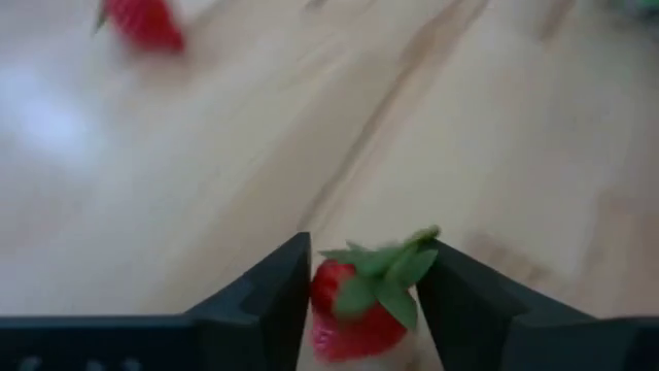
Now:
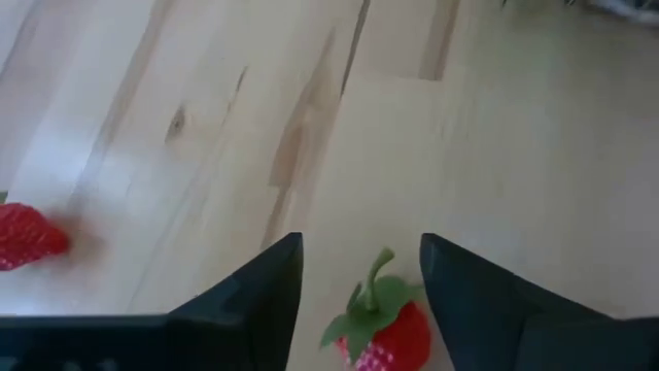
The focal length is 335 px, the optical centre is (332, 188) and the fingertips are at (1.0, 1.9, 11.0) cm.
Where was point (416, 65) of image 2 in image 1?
[531, 28]
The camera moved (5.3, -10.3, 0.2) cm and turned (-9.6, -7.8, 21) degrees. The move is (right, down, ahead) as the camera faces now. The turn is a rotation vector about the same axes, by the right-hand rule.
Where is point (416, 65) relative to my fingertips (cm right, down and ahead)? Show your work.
Match in image 1: (531, 28)
Lens distortion: small
Without the rotation = (531, 28) rotated by (9.6, 7.8, -21) degrees = (528, -154)
Shift in y = -154 - 65 = -219 px
Pixels from centre = -154 - 188 = -342 px
Depth = (focal length * move down - pixels from centre * move ahead) / shift = (335 * (-10.3) - (-342) * 0.2) / (-219) = (-3450.5 - (-68.4)) / (-219) = -3382.1 / (-219) = 15.4 cm
Right of the camera = (x - centre x) * depth / focal length = (416 - 332) * 15.4 / 335 = 3.9 cm
Down from the camera = (y - centre y) * depth / focal length = (65 - 188) * 15.4 / 335 = -5.7 cm
From the fingertips = (right, down, depth) - fingertips = (3.9, -5.7, 15.4) - (1.0, 1.9, 11.0) = (2.9, -7.6, 4.4) cm
Between the fingers? no
